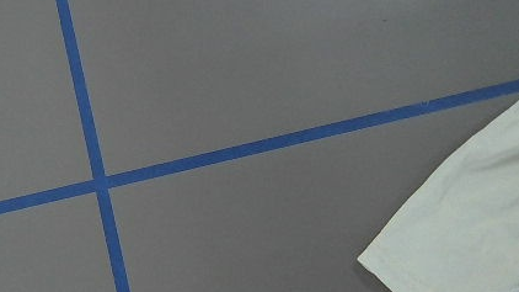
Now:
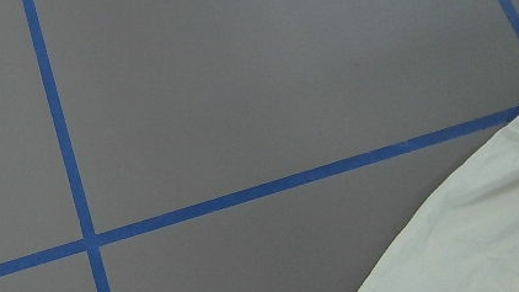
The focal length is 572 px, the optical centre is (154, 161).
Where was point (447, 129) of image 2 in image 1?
[470, 92]
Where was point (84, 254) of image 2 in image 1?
[93, 195]
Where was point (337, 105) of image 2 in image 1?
[360, 60]
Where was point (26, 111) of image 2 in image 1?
[41, 47]
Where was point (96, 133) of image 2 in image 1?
[112, 74]
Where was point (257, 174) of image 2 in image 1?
[273, 125]
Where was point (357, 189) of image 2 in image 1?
[374, 146]
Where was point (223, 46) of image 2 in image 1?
out of view
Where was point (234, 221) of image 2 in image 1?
[247, 171]
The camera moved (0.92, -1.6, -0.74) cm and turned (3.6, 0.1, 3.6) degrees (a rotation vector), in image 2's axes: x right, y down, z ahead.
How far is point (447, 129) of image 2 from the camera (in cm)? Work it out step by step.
In image 1: (470, 92)
Lens distortion: small
Corrected for the turn = (470, 92) rotated by (-3.6, -0.1, -3.6) degrees = (463, 109)
Shift in y = 109 - 129 = -20 px
Pixels from centre = 109 - 161 = -52 px
Depth = (focal length * move down - pixels from centre * move ahead) / shift = (572 * (-1.6) - (-52) * (-0.74)) / (-20) = (-915.2 - 38.48) / (-20) = -953.68 / (-20) = 47.7 cm
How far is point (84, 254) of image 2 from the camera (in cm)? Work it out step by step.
In image 1: (93, 195)
Lens distortion: small
Corrected for the turn = (93, 195) rotated by (-3.6, -0.1, -3.6) degrees = (95, 235)
Shift in y = 235 - 254 = -19 px
Pixels from centre = 235 - 161 = 74 px
Depth = (focal length * move down - pixels from centre * move ahead) / shift = (572 * (-1.6) - 74 * (-0.74)) / (-19) = (-915.2 - (-54.76)) / (-19) = -860.44 / (-19) = 45.3 cm
